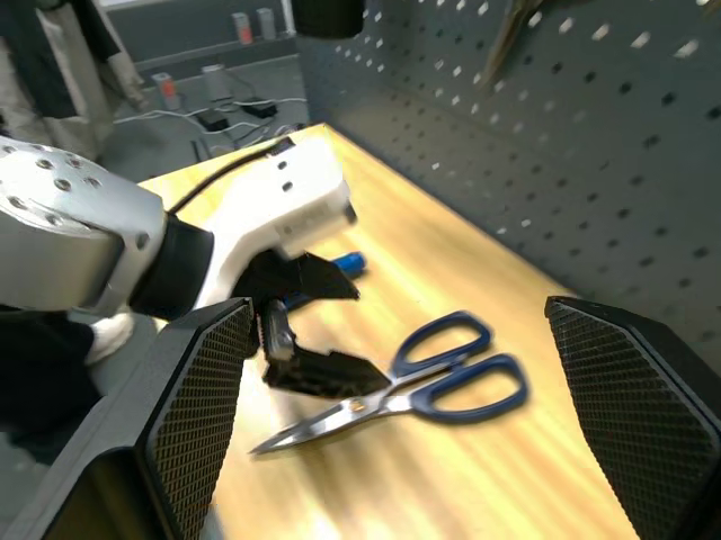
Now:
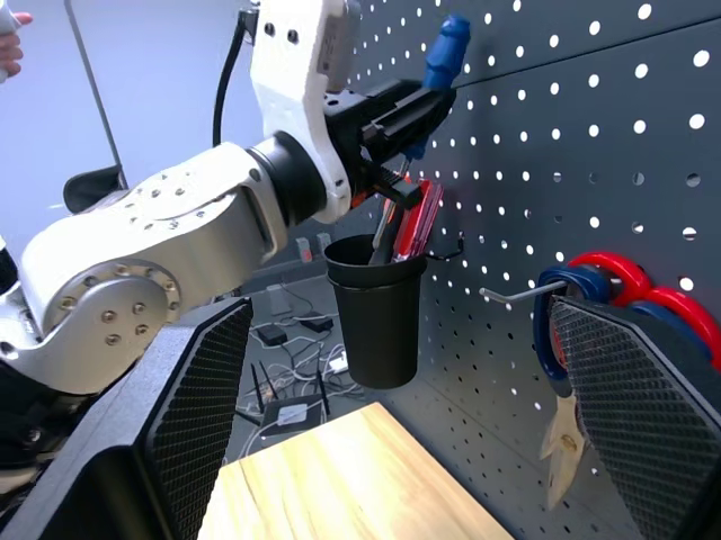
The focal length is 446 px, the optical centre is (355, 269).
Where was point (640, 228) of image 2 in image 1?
out of view
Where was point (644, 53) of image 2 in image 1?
out of view
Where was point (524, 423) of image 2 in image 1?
[463, 70]
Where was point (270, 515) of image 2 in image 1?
[219, 205]
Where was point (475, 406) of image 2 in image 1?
[418, 77]
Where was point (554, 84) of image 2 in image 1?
out of view
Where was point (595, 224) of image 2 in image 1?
out of view
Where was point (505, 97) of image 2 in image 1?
out of view
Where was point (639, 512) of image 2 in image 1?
on the gripper
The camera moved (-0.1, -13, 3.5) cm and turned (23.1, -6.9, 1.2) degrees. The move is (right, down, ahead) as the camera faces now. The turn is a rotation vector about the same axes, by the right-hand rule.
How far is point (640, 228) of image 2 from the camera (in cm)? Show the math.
Same point in image 1: out of view, so can't triangulate
Estimated depth: about 20.5 cm
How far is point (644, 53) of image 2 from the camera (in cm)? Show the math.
Same point in image 1: out of view, so can't triangulate
Estimated depth: about 18.1 cm
